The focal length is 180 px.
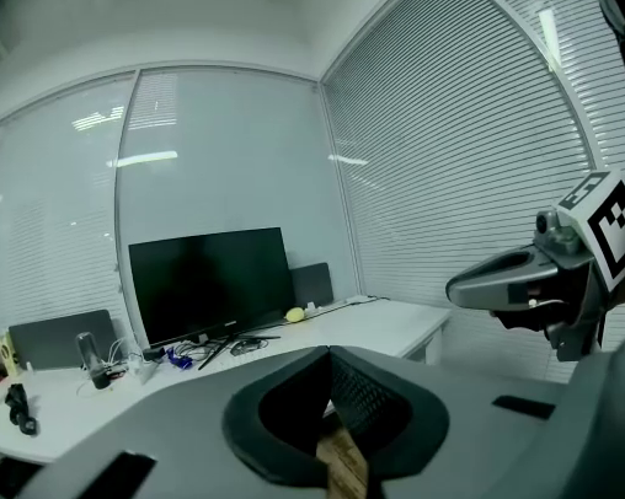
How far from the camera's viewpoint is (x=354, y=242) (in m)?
1.19

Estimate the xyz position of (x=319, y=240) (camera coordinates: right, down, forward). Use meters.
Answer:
(0.040, -0.056, 1.107)

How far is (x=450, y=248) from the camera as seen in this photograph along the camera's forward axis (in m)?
0.63

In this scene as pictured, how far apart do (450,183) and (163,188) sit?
1.27 meters

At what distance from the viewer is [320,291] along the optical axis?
1.01m

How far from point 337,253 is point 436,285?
0.60 metres

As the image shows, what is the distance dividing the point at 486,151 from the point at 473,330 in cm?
68.7

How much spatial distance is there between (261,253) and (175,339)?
0.48 m

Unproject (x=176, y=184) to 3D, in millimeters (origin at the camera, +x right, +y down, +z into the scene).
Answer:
(-665, -314, 787)

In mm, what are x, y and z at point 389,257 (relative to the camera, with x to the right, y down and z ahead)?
(421, 43, 962)

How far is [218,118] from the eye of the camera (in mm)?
893

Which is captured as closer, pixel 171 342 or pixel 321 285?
pixel 171 342

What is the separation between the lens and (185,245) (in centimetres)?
63.0

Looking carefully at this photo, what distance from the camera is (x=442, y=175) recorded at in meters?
0.61

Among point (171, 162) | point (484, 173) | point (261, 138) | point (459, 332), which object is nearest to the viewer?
point (484, 173)

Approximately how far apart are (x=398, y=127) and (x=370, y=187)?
1.172ft

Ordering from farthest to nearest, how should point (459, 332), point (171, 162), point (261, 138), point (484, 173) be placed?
1. point (261, 138)
2. point (171, 162)
3. point (459, 332)
4. point (484, 173)

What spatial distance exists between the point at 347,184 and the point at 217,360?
46.99 inches

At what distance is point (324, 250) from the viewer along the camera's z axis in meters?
1.11

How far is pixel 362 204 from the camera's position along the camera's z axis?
110.2cm

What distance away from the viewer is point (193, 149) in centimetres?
83.1

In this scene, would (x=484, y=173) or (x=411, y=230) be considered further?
(x=411, y=230)
